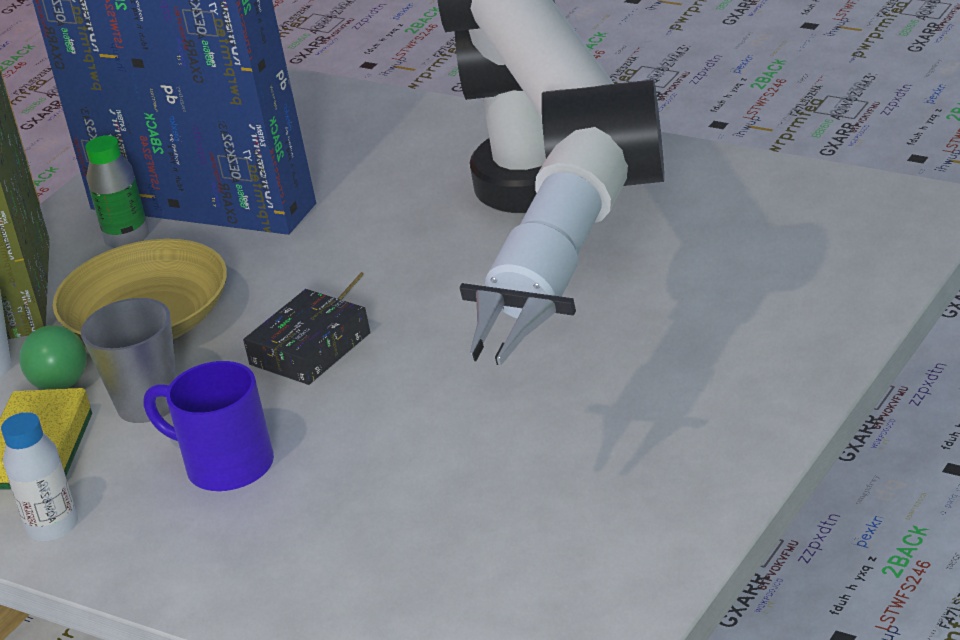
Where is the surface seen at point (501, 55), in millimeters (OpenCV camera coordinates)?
(18, -218, 2000)

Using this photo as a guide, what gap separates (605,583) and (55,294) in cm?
63.3

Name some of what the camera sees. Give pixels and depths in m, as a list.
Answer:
- bottle (115, 193): 2.233 m
- bowl (145, 275): 2.195 m

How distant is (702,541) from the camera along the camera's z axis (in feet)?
5.90

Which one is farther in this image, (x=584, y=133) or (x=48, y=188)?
(x=48, y=188)

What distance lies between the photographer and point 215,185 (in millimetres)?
2244

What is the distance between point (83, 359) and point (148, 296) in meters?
0.13

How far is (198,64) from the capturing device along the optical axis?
216.7 centimetres

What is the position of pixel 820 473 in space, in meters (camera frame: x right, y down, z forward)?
(0.263, 0.118, 1.874)

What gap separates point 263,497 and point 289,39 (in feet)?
7.80

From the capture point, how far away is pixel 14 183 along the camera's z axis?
215.2 centimetres

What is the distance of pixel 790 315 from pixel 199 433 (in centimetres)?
50.0

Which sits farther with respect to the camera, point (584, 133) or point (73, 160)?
point (73, 160)

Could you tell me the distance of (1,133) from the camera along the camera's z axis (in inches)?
84.02

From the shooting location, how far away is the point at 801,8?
158.57 inches

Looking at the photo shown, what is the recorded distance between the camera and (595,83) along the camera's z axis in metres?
1.91

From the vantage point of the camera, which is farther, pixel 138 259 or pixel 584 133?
pixel 138 259

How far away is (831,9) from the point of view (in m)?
4.01
